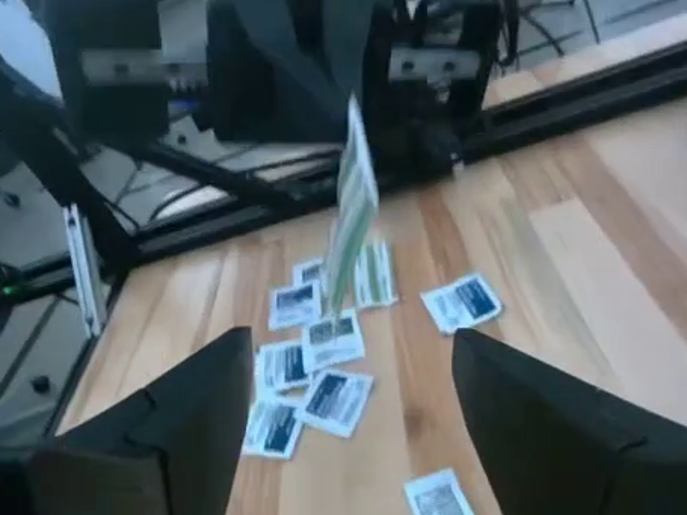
[request] How distant is pixel (83, 411) from pixel (332, 428) (cm)? Answer in a sentence.
[reply] The real-world distance between pixel (332, 428) and pixel (83, 411) is approximately 25.5 cm.
[request] Depth of pixel (192, 58) from the viewer (cm)? Answer in a sentence.
[reply] From the viewpoint of this photo, pixel (192, 58) is 19.3 cm away.
[request] What is the distance between the camera and pixel (503, 302) (cm)? Answer in a sentence.
[reply] The camera sees pixel (503, 302) at a depth of 37.6 cm.
[request] how about pixel (83, 411), is it farther than 70 cm from the camera
Return a boolean.
[reply] false
[request] Am I right that pixel (203, 416) is closer to the camera than pixel (290, 62), or not? Return a boolean.
[reply] true
[request] How far is pixel (489, 372) from where the picture was taken (cm)? Answer in a sentence.
[reply] Measured from the camera, pixel (489, 372) is 8.9 cm away.
[request] For this image, is pixel (332, 428) less than 19 cm away from the camera? Return a boolean.
[reply] false
